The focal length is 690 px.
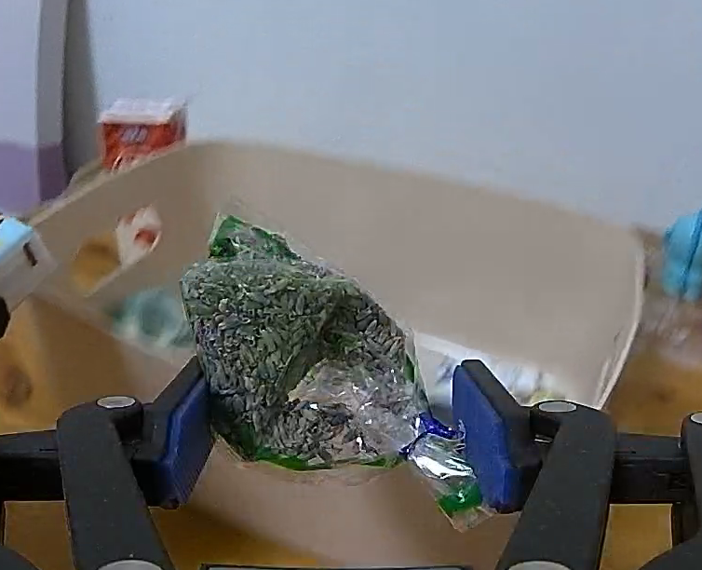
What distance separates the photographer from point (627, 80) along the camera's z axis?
54.7 centimetres

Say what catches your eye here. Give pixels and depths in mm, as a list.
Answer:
- bin (531, 267): 395 mm

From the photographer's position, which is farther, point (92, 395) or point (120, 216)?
point (120, 216)

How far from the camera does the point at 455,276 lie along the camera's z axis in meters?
0.42

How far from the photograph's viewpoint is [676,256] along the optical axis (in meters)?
0.50

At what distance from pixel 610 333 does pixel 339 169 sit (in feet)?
0.63

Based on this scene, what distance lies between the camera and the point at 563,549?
0.07 metres

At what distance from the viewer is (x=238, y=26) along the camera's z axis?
0.68m

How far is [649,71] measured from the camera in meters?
0.54

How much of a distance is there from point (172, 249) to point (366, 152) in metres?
0.29

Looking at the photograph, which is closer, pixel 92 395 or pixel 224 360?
pixel 224 360

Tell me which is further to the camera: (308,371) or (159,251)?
(159,251)

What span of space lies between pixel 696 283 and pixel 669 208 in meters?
0.11

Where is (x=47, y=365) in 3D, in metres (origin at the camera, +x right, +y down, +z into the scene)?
(-0.155, 0.044, 0.331)

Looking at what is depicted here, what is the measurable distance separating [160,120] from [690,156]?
443mm

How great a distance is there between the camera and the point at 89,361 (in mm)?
296

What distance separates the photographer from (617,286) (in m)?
0.35

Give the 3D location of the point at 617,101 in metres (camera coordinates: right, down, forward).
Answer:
(0.234, -0.156, 0.560)
